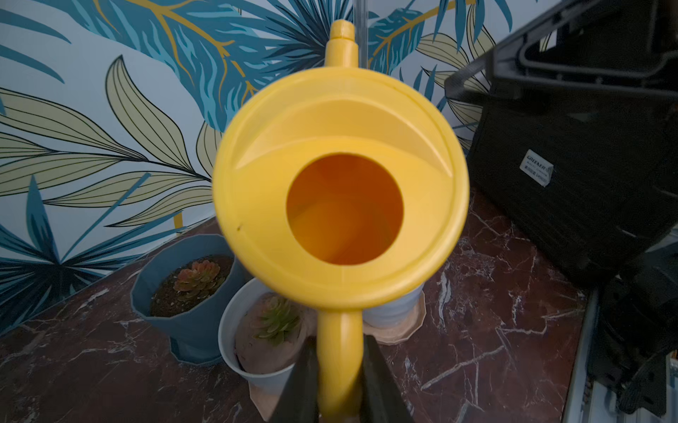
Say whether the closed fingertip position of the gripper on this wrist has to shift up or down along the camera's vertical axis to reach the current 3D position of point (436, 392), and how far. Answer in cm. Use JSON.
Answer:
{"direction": "down", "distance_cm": 18.3}

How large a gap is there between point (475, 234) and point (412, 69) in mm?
490

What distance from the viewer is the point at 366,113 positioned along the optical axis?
0.09 m

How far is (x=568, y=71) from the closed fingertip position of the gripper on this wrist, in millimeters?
167

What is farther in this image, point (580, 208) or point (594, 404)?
point (580, 208)

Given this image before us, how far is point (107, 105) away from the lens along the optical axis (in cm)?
42.6

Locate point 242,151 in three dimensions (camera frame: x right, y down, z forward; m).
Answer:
(-0.035, -0.020, 0.086)

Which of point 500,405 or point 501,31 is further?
point 501,31

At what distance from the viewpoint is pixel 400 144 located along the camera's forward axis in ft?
0.30

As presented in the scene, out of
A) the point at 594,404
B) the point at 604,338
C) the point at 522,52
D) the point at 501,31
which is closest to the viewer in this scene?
the point at 522,52

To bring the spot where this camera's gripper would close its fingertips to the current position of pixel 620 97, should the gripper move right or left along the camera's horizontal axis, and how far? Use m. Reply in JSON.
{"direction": "right", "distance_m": 0.136}

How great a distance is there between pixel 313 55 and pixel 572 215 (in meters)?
0.70

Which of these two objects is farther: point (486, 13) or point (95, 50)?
point (486, 13)

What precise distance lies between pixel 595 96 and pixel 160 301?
0.48 metres

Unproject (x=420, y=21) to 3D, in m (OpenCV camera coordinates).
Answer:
(0.221, -0.477, 0.640)

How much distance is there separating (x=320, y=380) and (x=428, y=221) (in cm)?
6.1

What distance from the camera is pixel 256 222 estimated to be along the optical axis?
7.9 cm

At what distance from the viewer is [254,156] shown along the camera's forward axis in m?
0.09

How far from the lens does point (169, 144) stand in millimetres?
518

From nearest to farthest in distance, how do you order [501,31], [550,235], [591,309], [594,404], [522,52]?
[522,52], [594,404], [591,309], [550,235], [501,31]

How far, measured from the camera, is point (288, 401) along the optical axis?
6.2cm

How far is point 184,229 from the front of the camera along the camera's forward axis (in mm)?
609

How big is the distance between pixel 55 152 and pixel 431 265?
614mm

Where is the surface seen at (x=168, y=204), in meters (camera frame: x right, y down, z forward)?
(-0.399, -0.012, 0.560)

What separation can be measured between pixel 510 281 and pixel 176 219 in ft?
2.42

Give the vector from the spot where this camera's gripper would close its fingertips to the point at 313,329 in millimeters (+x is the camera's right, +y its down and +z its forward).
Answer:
(-31, 90, 205)

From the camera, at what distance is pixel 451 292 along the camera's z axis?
43.0cm
